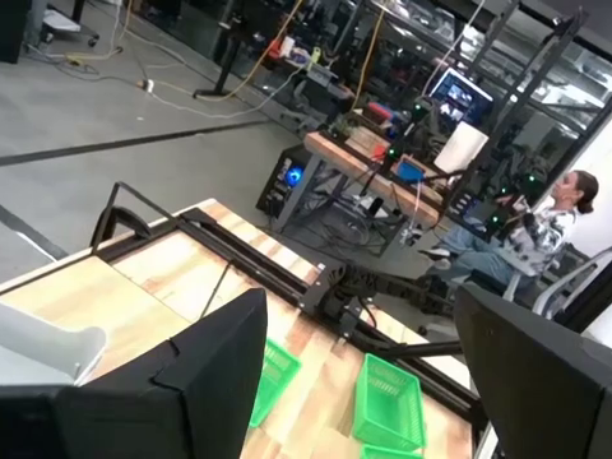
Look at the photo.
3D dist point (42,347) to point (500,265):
2.56 meters
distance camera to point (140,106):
3.68 meters
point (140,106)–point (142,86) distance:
0.61 meters
